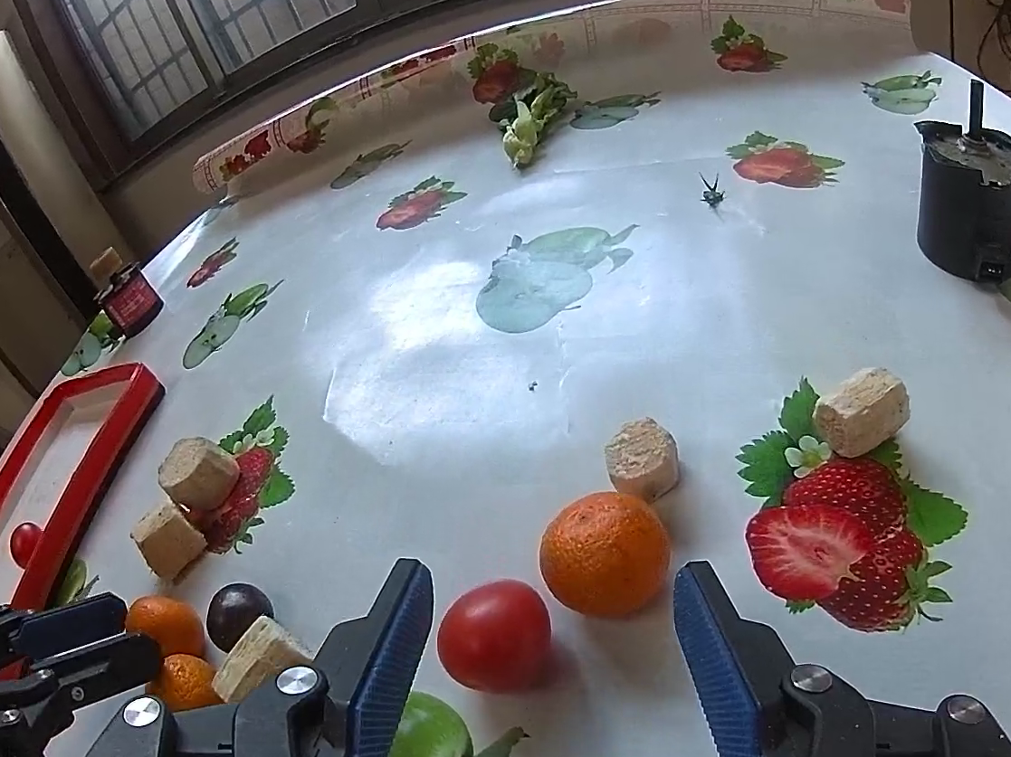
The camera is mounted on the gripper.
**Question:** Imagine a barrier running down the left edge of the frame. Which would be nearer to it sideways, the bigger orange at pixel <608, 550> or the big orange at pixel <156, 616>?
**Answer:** the big orange

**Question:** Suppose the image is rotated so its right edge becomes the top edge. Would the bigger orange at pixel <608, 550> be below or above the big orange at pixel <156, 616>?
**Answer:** above

